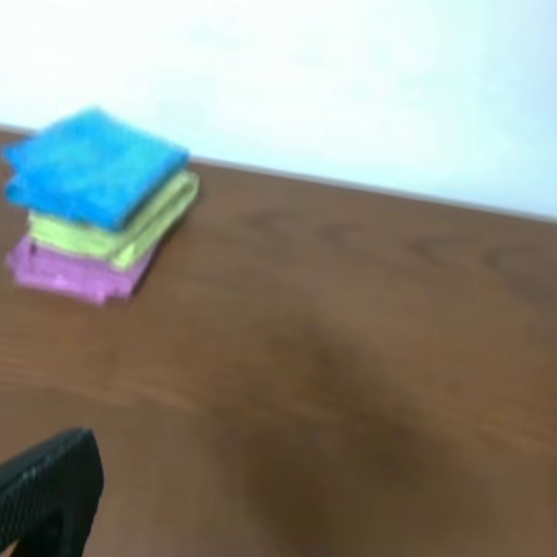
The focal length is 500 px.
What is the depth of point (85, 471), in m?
0.091
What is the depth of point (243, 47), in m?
0.582
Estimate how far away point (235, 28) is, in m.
0.569
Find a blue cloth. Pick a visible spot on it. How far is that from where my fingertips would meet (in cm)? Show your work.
Where the fingertips would meet: at (322, 457), depth ≈ 9.5 cm
Blue cloth: at (92, 167), depth ≈ 46.6 cm
Forward = object depth - fingertip depth = 46.6 - 9.5 = 37.1 cm
Right of the fingertips ≈ -21.9 cm
Down from the fingertips ≈ -13.8 cm
Total distance = √(forward² + right² + down²) = √(37.1² + (-21.9)² + (-13.8)²) = 45.2 cm
